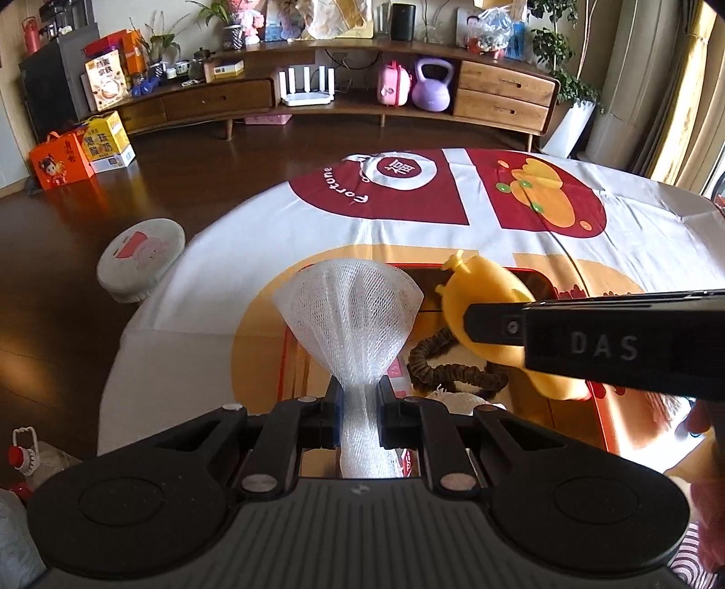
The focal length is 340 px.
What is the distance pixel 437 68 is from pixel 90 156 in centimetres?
184.8

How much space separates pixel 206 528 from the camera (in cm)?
4.4

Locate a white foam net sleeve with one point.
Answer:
(351, 308)

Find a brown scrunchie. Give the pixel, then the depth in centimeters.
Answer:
[449, 363], 23.8 centimeters

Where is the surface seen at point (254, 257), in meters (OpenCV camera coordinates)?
(-0.099, -0.043, 0.311)

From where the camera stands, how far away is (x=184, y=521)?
0.045m

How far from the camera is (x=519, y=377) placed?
0.757 ft

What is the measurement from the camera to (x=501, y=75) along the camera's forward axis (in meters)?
1.198

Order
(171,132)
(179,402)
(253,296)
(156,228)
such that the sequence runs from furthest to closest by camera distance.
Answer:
(171,132) > (156,228) > (253,296) > (179,402)

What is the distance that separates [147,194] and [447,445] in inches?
63.56

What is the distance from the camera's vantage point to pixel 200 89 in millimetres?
1238

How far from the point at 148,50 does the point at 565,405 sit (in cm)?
223.4

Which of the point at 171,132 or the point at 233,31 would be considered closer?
the point at 233,31

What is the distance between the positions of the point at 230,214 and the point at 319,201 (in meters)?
0.102

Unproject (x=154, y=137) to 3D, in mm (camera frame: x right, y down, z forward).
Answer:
(-1219, -985, 1577)

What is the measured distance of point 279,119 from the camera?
1.556m

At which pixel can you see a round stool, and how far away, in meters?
(141, 258), 0.733 meters

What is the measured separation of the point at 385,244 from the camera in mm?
325

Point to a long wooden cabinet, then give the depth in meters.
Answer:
[363, 95], 1.487 meters

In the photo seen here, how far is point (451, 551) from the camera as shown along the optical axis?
42mm

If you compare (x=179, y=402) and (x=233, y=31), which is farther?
(x=233, y=31)
